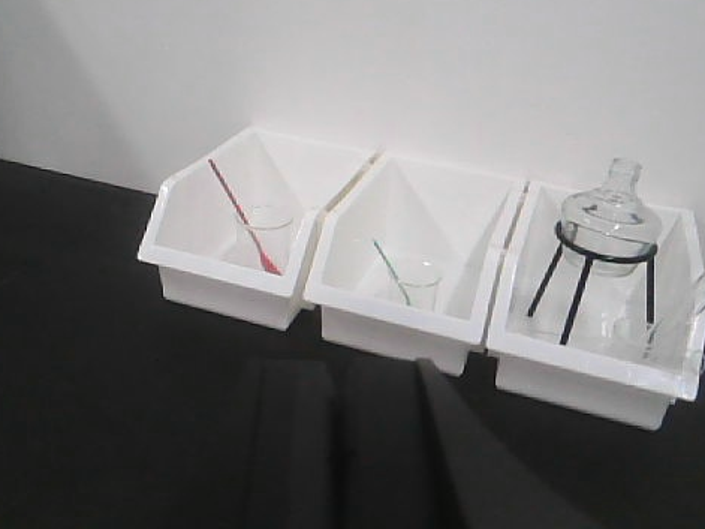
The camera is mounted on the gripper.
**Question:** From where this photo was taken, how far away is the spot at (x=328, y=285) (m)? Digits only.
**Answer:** 0.651

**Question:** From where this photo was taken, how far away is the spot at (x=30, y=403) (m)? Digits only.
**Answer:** 0.576

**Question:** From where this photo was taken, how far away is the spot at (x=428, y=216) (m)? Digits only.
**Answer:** 0.803

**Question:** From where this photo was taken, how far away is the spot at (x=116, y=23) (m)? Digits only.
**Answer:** 0.835

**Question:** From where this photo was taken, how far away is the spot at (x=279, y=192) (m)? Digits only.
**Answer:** 0.834

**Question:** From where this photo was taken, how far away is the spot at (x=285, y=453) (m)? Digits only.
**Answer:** 0.093

